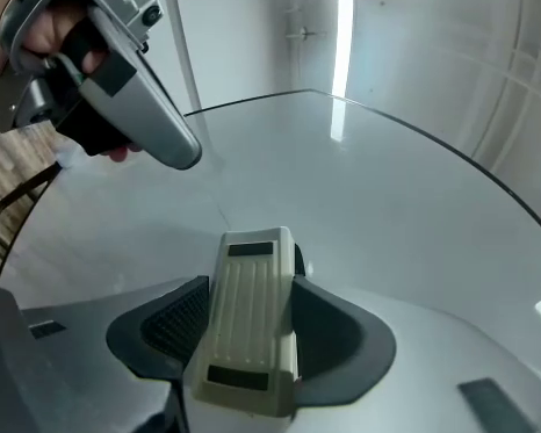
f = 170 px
shallower of the surface at (395, 213) and the surface at (190, 284)	surface at (190, 284)
the surface at (360, 264) camera distance (meters)	0.137
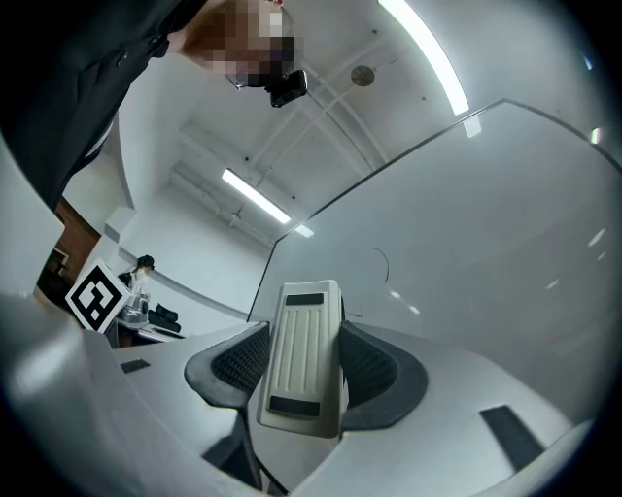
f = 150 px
shallower of the surface at (323, 163) and the surface at (241, 224)	surface at (323, 163)
the surface at (304, 162) camera distance (meters)	2.218
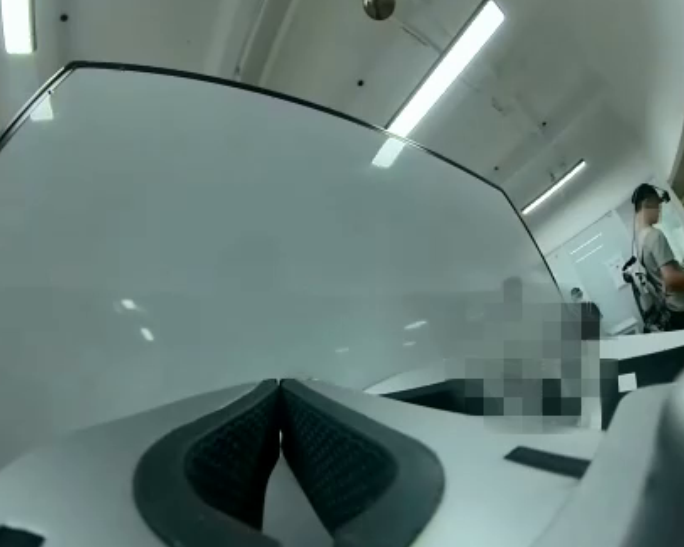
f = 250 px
shallower of the surface at (403, 66) and the surface at (464, 310)	surface at (464, 310)
the surface at (361, 110) camera distance (meters)	2.517
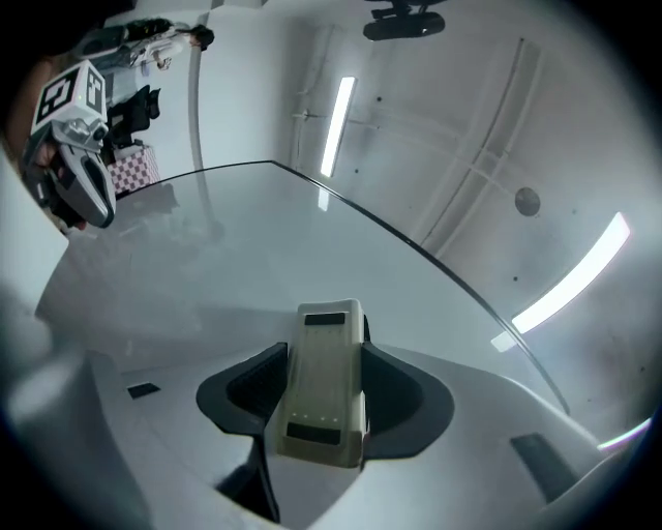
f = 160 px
shallower of the surface at (347, 356) and the surface at (278, 303)	surface at (347, 356)
the surface at (193, 318) camera distance (meters)	0.116
